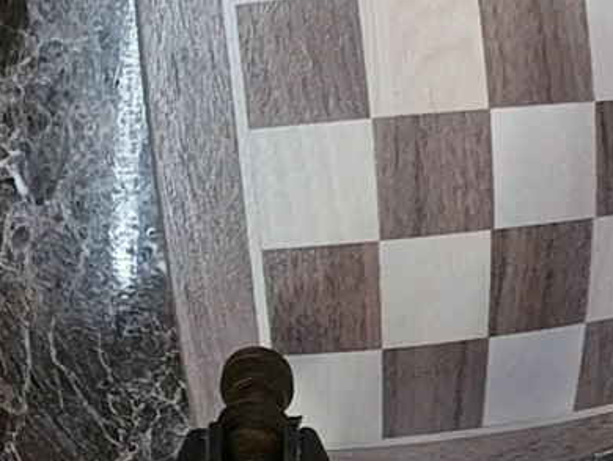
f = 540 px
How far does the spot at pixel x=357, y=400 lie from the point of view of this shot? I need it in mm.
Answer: It's about 148 millimetres away.
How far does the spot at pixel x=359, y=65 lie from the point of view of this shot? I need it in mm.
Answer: It's about 124 millimetres away.
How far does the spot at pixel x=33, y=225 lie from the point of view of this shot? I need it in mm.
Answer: It's about 162 millimetres away.
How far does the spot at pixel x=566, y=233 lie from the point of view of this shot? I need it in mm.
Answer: It's about 133 millimetres away.
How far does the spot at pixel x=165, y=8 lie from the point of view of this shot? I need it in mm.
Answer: It's about 121 millimetres away.
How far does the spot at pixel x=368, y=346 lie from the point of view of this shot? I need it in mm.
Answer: It's about 143 millimetres away.
